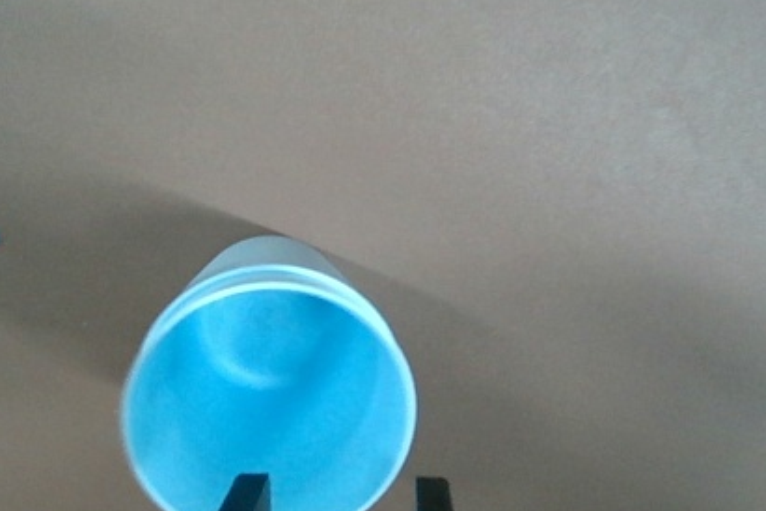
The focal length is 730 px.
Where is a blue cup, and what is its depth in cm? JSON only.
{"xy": [271, 373], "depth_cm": 28.4}
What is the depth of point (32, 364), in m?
0.282
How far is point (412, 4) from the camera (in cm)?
25.9
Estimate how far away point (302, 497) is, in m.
0.221
